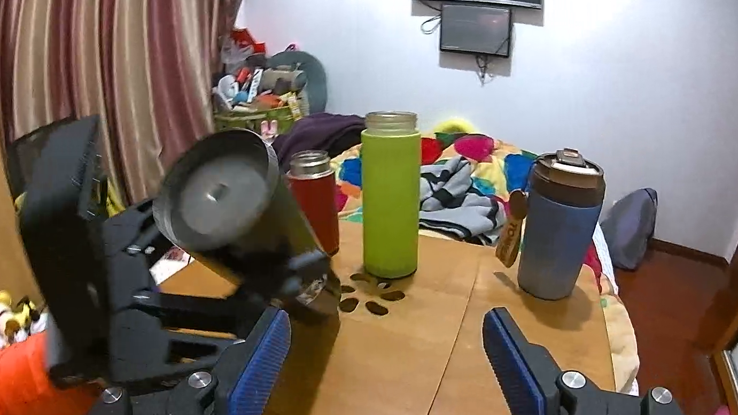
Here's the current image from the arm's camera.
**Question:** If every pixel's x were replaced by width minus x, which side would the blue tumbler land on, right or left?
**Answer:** left

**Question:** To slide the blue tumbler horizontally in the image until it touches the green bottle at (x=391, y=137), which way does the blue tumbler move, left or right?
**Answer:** left

